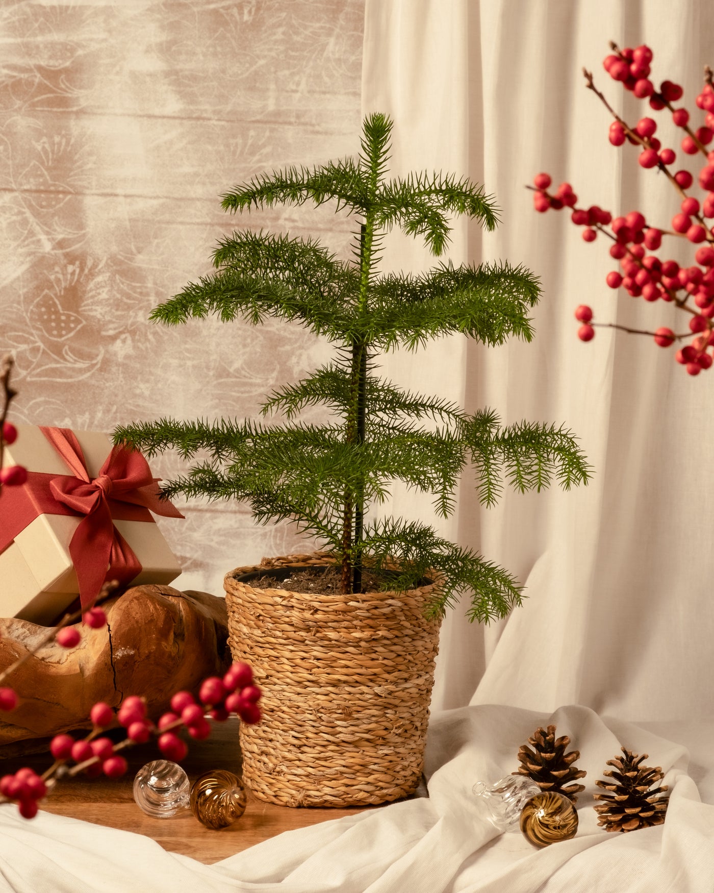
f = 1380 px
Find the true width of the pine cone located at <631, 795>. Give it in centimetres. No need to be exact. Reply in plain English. A grasp on the pine cone located at <631, 795> requires a jaw opening of about 6 centimetres.
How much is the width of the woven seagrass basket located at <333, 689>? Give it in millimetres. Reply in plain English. The width across the woven seagrass basket located at <333, 689> works out to 158 millimetres.
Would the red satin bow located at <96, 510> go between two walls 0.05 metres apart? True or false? False.
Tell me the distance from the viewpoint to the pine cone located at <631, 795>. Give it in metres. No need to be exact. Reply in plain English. From where the picture was taken, the pine cone located at <631, 795> is about 1.07 metres away.
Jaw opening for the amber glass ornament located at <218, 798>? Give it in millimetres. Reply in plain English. Width-wise, the amber glass ornament located at <218, 798> comes in at 44 millimetres.
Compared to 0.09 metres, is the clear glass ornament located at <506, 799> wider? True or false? False.
